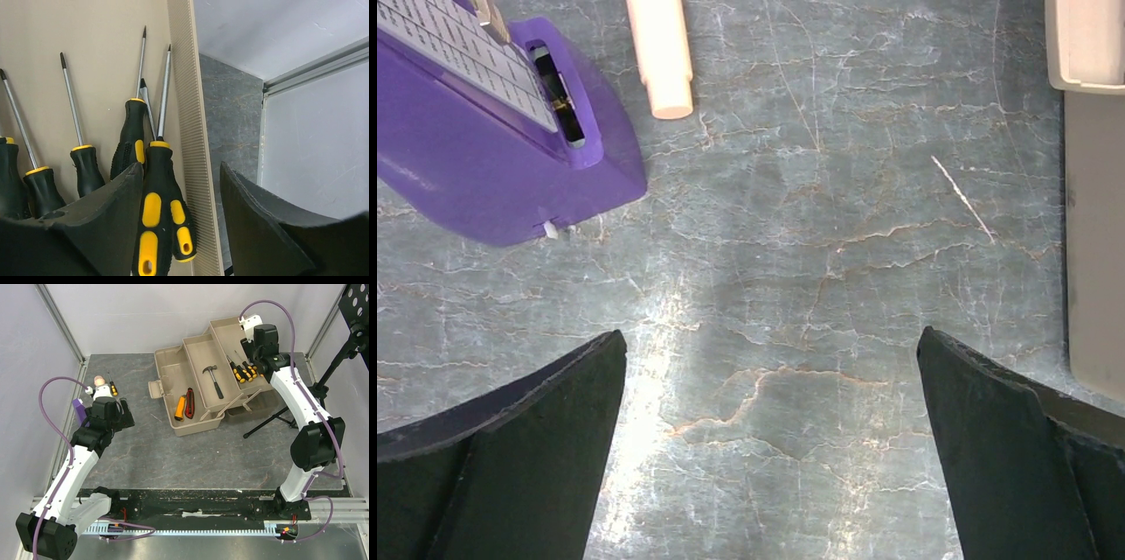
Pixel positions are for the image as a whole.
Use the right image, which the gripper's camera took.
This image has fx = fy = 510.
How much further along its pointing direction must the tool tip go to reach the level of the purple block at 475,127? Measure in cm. 8.4
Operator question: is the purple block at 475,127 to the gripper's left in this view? yes
